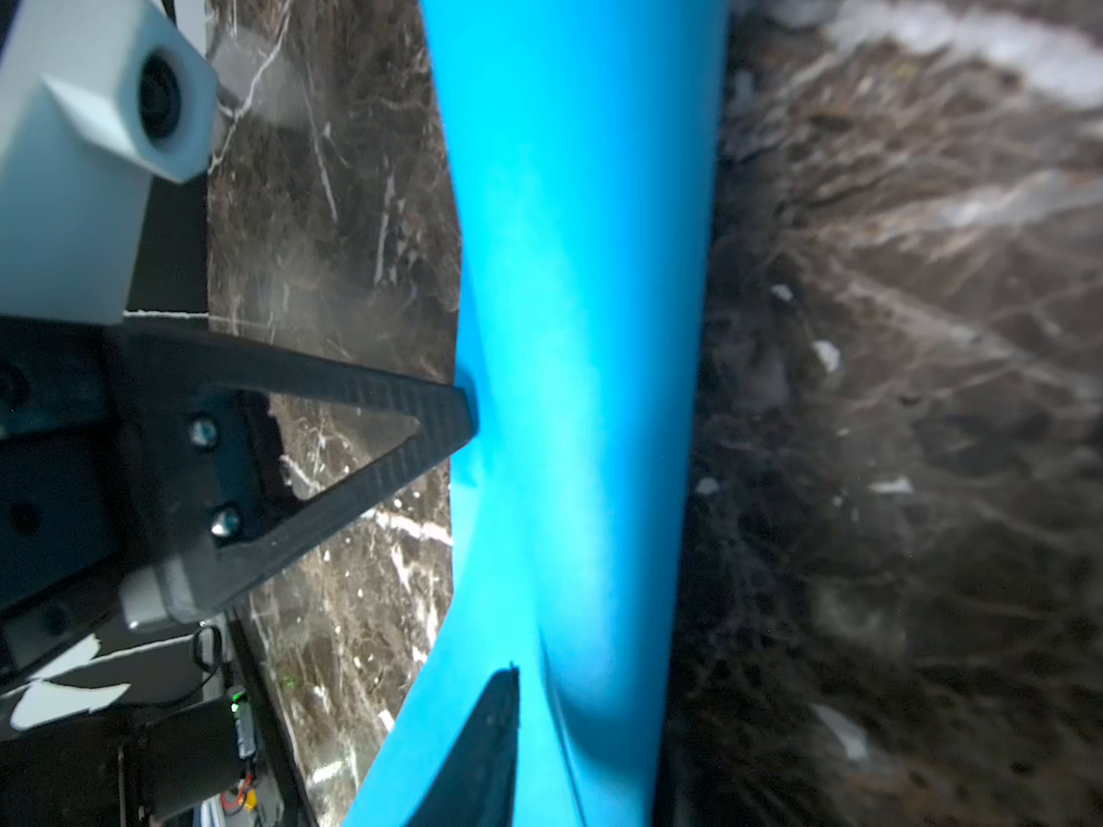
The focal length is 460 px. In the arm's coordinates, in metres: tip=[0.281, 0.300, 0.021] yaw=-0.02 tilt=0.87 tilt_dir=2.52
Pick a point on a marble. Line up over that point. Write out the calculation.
Marble: pixel (962, 613)
Spot straight below the gripper: (578, 688)
Error right in the picture ~ 0.059 m
Error up in the picture ~ 0.028 m
Picture right, in the arm's axes = (cos(yaw), sin(yaw)) = (cos(-0.02), sin(-0.02)) = (1.000, -0.020)
Picture up, in the arm's axes = (-sin(yaw), cos(yaw)) = (0.020, 1.000)
Move = error right * picture right + error up * picture up = 0.059 * (1.000, -0.020) + 0.028 * (0.020, 1.000) = (0.060, 0.027) m
Goal = tip + move = (0.281, 0.300) + (0.060, 0.027) = (0.341, 0.327) m
Length of the move = sqrt(0.060**2 + 0.027**2) = 0.066 m
Lined up to begin with (within 0.02 m)? 0.066 >= 0.02, so no
